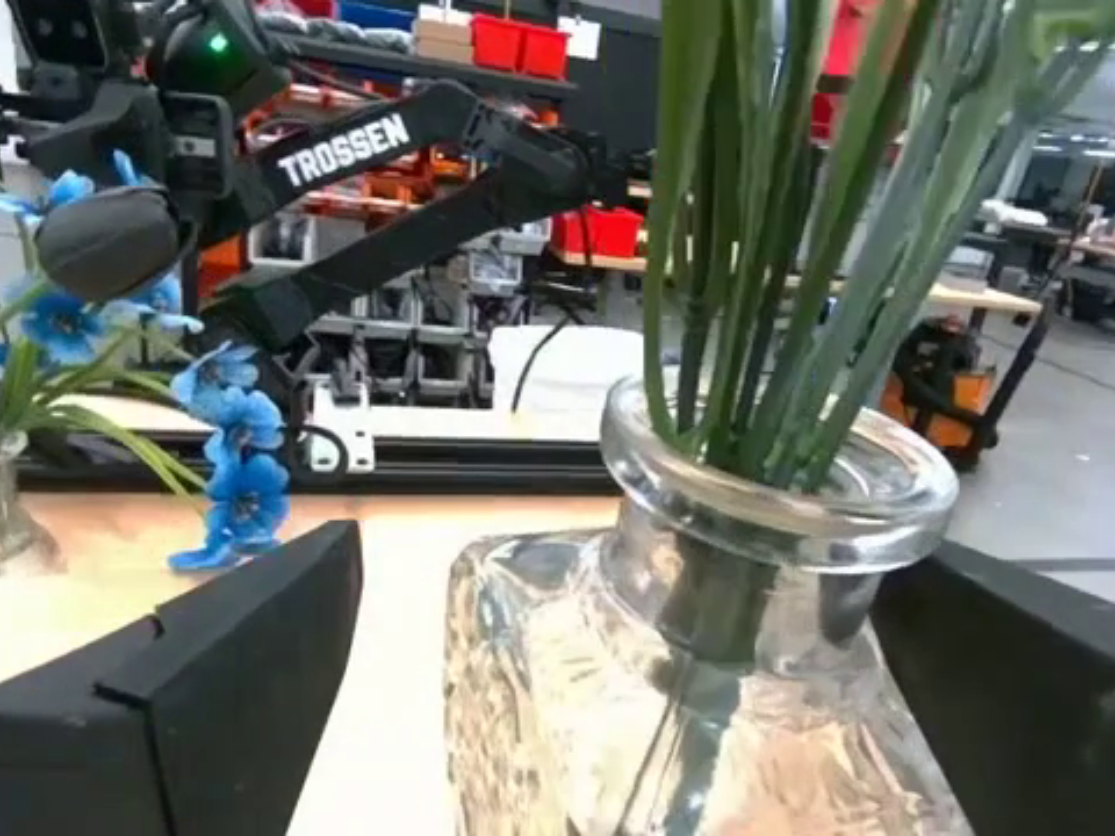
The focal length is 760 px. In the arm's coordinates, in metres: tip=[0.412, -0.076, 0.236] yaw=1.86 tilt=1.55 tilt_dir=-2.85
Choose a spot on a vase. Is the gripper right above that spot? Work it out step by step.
Vase: at (721, 628)
Spot straight below the gripper: (607, 548)
Error right in the image ≈ 0.013 m
Error up in the image ≈ -0.015 m
Image right, in the arm's axes = (cos(yaw), sin(yaw)) = (cos(1.86), sin(1.86)) = (-0.285, 0.958)
Image up, in the arm's axes = (-sin(yaw), cos(yaw)) = (-0.958, -0.285)
Move = error right × image right + error up × image up = 0.013 × (-0.285, 0.958) + (-0.015) × (-0.958, -0.285) = (0.011, 0.017) m
New position = tip + move = (0.412, -0.076) + (0.011, 0.017) = (0.423, -0.059) m
Length of the move = √(0.011² + 0.017²) = 0.02025 m
Lined up (within 0.02 m)? 0.02025 ≥ 0.02, so no
